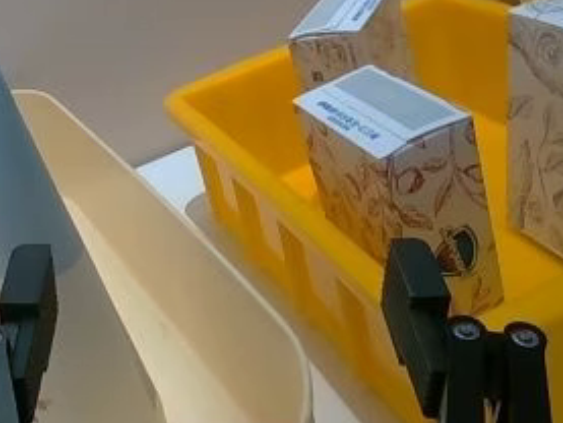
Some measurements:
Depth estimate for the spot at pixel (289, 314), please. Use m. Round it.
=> 0.36 m
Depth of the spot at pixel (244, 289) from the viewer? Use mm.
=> 254 mm
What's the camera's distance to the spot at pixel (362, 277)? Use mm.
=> 256 mm
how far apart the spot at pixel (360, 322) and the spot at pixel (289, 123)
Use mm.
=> 174 mm
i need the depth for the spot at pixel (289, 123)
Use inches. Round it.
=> 17 in
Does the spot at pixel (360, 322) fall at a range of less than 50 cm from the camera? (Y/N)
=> Y
